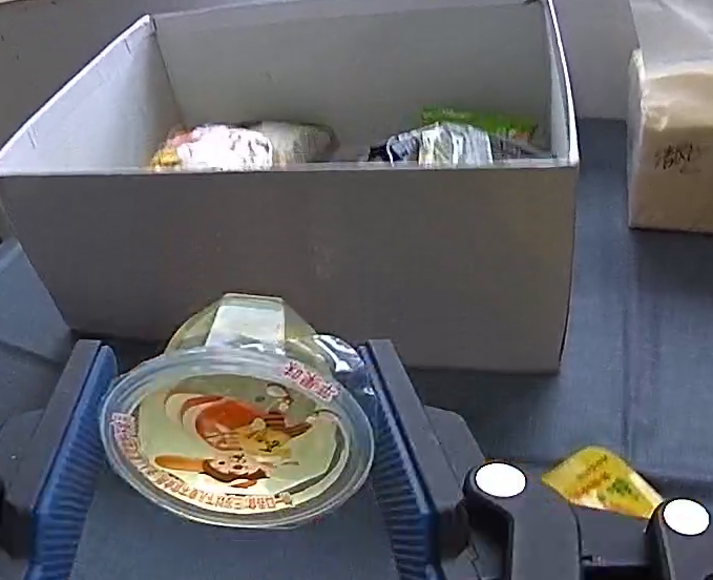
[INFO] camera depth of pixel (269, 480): 0.11 metres.
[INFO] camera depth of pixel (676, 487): 0.25 metres.
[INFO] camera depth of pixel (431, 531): 0.08 metres.
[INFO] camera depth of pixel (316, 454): 0.11 metres.
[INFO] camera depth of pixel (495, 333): 0.30 metres.
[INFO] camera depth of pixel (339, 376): 0.11 metres.
